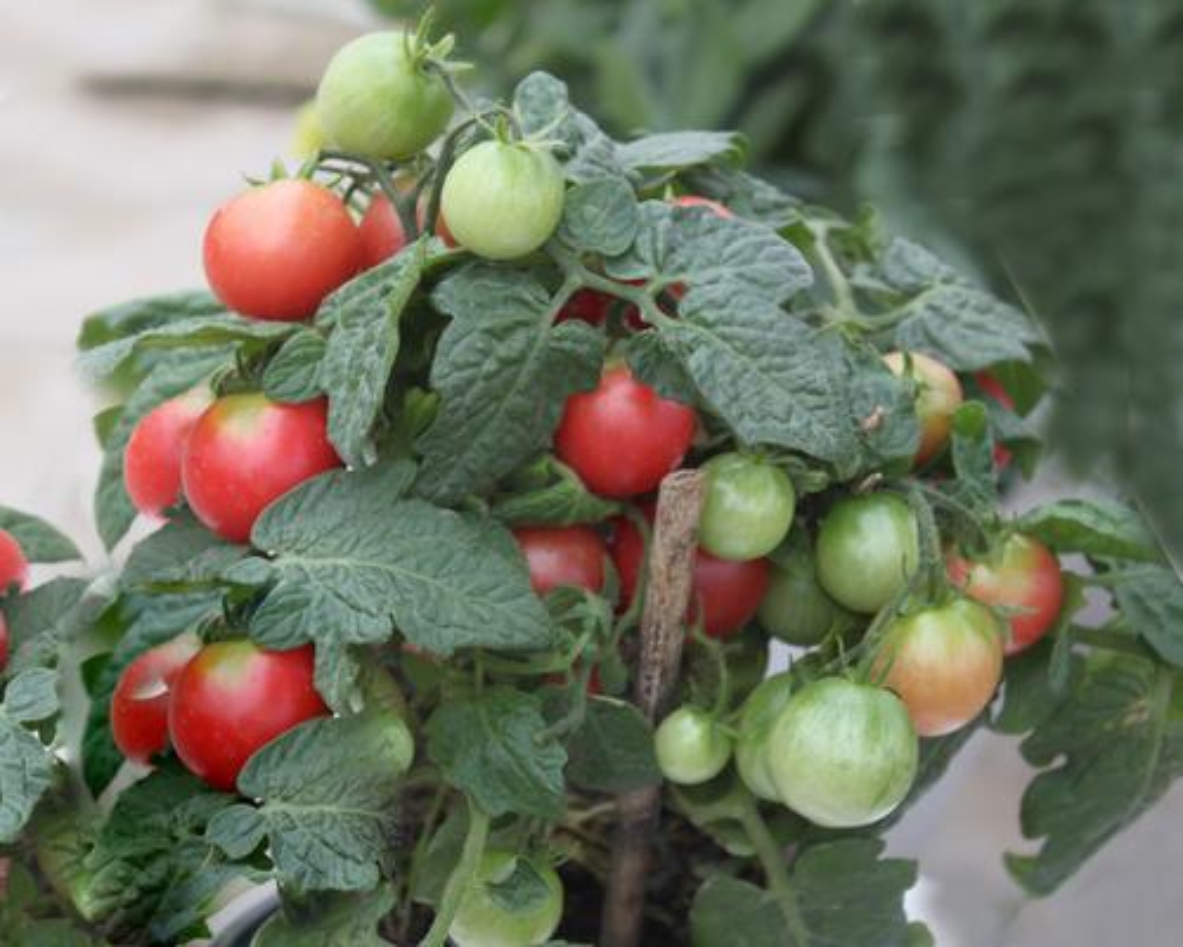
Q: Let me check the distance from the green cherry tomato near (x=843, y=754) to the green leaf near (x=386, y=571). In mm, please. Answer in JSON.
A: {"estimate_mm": 89}
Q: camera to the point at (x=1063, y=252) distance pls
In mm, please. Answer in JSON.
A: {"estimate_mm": 298}
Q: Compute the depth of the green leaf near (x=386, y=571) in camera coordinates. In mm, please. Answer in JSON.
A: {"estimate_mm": 454}
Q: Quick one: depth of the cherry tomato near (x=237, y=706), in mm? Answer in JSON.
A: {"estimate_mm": 466}
